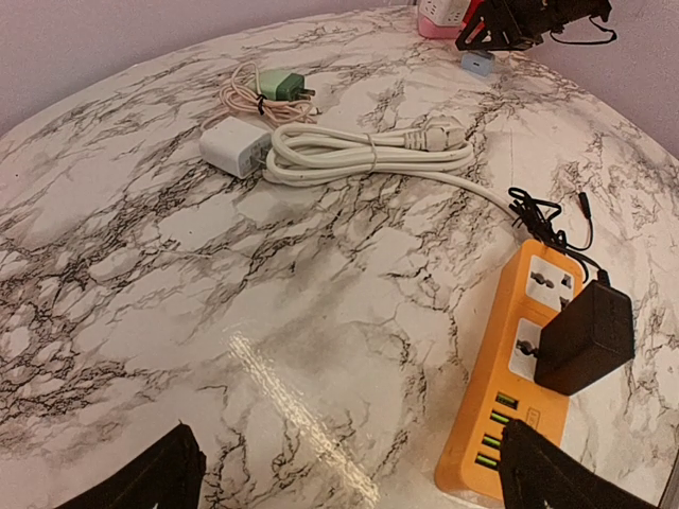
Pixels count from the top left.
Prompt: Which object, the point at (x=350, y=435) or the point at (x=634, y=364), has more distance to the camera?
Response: point at (x=634, y=364)

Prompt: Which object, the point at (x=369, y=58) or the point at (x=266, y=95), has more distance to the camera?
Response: point at (x=369, y=58)

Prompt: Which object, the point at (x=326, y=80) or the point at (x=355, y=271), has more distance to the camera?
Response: point at (x=326, y=80)

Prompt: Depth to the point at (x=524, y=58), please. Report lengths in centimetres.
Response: 52.8

